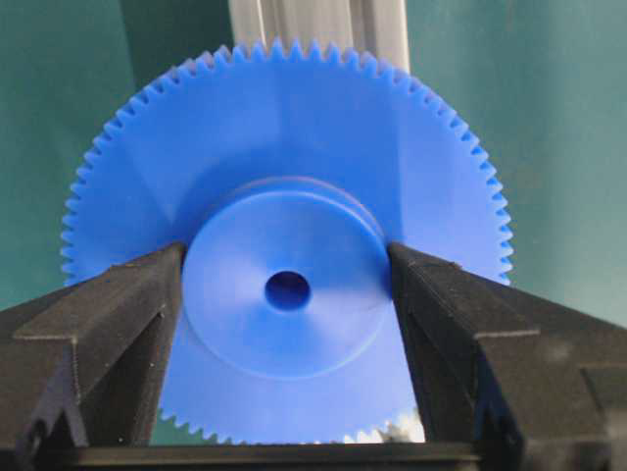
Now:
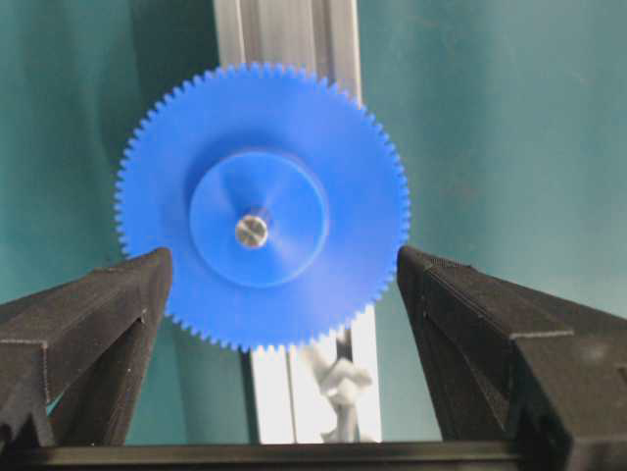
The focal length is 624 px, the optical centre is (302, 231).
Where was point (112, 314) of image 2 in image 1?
on the gripper
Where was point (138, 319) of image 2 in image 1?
on the gripper
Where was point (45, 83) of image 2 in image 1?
[20, 61]
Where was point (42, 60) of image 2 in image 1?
[14, 32]
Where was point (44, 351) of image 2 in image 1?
on the gripper
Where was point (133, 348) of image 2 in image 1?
on the gripper
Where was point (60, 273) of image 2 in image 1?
[53, 286]
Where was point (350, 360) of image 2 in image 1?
hidden
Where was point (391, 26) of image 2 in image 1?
out of view
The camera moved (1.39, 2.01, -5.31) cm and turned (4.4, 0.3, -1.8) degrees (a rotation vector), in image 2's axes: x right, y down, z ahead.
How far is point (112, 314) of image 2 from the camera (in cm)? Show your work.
In image 1: it moves with the camera, so can't triangulate
Estimated depth ≈ 12.6 cm
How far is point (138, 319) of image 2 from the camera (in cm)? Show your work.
In image 1: it moves with the camera, so can't triangulate
Estimated depth ≈ 14.3 cm
